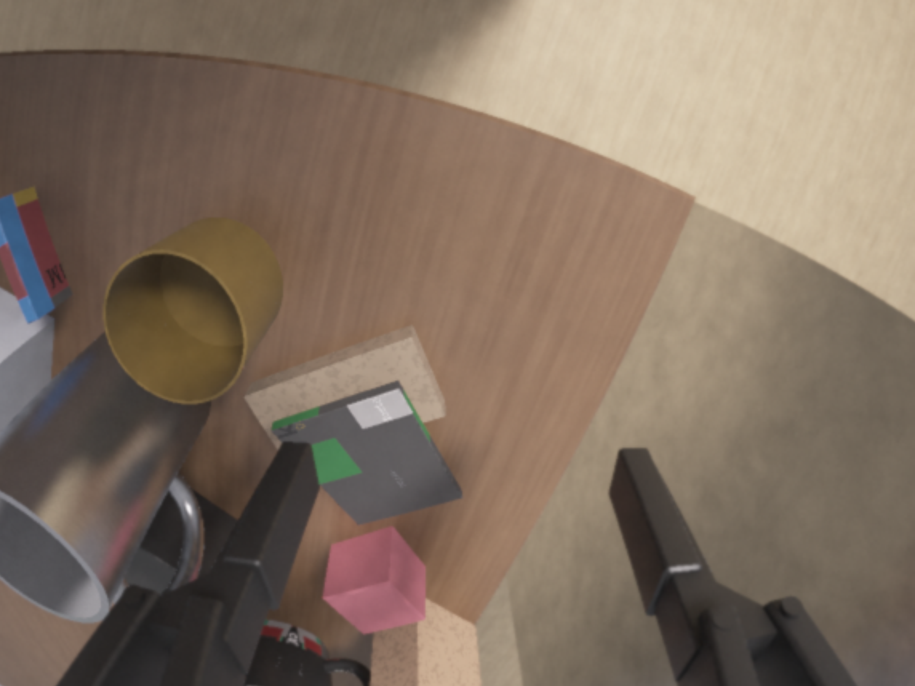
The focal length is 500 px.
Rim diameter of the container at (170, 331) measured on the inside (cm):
5
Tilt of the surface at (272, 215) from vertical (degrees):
90
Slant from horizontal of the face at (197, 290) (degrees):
0
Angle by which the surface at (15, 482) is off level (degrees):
90
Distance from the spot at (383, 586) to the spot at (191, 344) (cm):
13
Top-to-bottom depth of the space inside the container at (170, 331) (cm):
4
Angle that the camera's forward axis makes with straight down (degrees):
26
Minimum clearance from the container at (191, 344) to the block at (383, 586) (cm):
12
